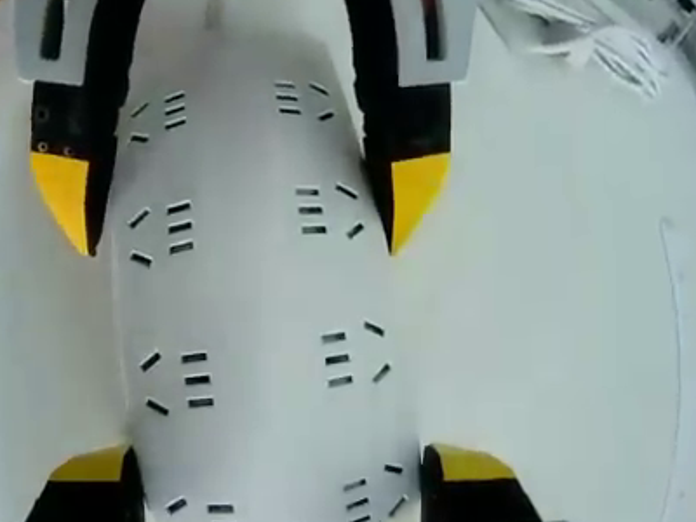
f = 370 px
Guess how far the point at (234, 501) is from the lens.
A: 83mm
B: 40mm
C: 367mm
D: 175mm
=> A
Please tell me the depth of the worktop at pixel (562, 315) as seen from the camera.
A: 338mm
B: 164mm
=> B
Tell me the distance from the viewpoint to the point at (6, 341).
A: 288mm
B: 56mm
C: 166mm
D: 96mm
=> D
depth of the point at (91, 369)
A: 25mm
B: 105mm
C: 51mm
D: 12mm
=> B
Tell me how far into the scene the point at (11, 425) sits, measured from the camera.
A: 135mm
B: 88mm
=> B
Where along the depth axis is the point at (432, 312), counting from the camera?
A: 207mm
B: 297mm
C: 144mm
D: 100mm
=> C
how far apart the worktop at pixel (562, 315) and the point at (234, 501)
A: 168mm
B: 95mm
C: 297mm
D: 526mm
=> A
